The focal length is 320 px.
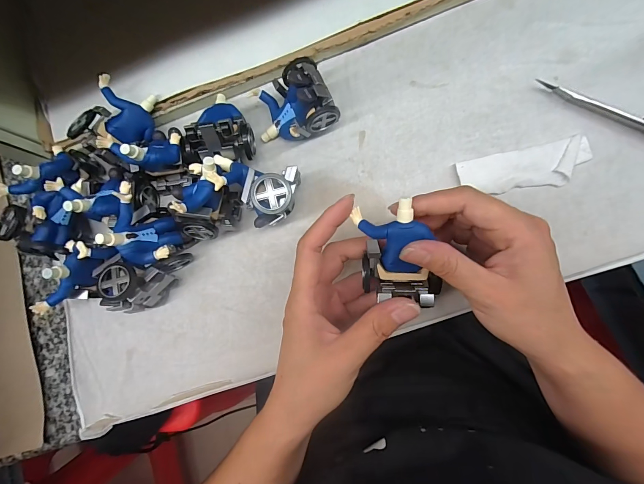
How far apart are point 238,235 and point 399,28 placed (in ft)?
0.685

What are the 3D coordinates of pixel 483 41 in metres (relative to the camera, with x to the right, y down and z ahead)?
(0.126, -0.157, 0.251)

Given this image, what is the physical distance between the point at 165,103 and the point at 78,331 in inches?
8.14

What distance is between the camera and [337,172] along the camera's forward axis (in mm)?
259

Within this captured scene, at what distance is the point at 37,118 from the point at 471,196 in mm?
346

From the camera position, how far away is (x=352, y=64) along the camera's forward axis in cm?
26.4

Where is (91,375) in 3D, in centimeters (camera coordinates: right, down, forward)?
(-19.4, 11.2, 26.9)

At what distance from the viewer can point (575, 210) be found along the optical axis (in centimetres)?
23.1

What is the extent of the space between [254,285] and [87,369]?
15.9cm

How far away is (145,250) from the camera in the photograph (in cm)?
23.4

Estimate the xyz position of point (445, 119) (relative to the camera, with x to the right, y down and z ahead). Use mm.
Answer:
(97, -95, 251)

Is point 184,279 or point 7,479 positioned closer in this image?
point 184,279

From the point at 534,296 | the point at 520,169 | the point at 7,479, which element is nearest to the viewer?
the point at 534,296

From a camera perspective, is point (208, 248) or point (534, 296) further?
point (208, 248)

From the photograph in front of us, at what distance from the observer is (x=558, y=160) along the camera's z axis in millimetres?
233

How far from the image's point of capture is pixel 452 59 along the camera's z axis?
254mm

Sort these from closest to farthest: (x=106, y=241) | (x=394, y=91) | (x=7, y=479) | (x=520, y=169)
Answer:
(x=106, y=241) < (x=520, y=169) < (x=394, y=91) < (x=7, y=479)

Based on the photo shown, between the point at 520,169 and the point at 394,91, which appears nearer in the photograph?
the point at 520,169

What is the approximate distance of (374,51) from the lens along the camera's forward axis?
0.861ft

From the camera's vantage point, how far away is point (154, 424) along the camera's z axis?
597 millimetres

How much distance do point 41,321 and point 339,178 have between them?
0.938 feet

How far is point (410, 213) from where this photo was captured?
179 mm

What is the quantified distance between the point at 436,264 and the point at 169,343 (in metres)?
0.220
